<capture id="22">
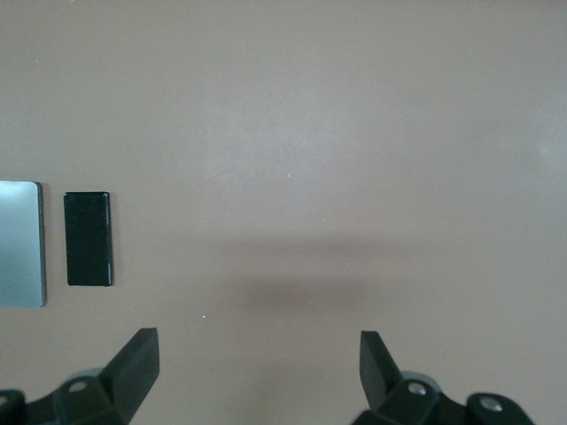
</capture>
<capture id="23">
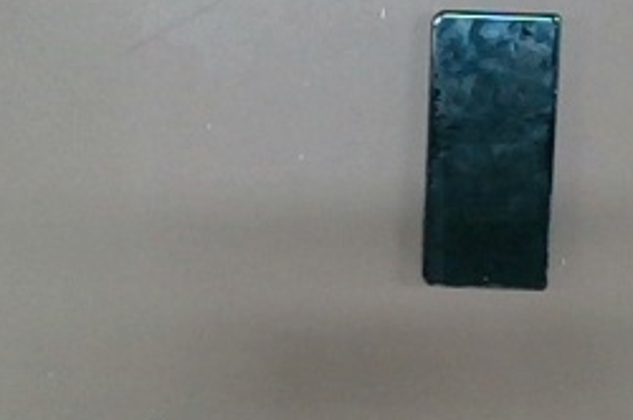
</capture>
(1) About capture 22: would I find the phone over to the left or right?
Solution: left
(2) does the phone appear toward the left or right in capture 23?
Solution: right
